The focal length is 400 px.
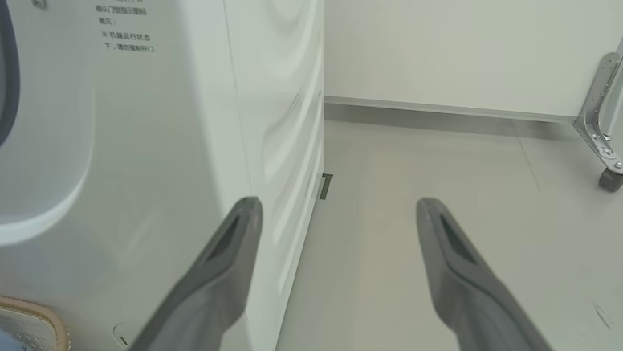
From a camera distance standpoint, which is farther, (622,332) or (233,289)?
(622,332)

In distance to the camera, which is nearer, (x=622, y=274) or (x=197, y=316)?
(x=197, y=316)

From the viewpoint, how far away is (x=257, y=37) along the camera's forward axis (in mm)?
338

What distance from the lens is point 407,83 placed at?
937mm

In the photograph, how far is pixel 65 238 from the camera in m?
0.345

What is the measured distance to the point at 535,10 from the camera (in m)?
0.803

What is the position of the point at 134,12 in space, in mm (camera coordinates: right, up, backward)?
(-97, 89, -220)

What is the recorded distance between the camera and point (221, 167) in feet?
0.932

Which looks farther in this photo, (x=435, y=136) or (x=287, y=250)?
(x=435, y=136)

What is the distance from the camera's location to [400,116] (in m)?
1.118

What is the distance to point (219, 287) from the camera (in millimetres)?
79

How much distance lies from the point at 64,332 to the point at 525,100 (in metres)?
0.979

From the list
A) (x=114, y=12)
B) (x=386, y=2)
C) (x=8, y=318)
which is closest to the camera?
(x=114, y=12)

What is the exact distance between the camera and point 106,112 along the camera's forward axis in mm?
260

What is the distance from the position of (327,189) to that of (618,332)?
0.559 m

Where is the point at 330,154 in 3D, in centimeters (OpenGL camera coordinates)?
(4.4, 5.2, -96.6)

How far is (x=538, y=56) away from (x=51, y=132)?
3.002 feet

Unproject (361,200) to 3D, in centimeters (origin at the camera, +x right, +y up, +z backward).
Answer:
(10.2, -5.1, -81.0)

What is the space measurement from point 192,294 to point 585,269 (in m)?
0.757

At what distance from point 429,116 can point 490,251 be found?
21.16 inches

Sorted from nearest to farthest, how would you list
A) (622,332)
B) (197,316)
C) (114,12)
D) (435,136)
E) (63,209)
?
(197,316) → (114,12) → (63,209) → (622,332) → (435,136)

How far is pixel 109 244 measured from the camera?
1.119 ft

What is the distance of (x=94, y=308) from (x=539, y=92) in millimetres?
960
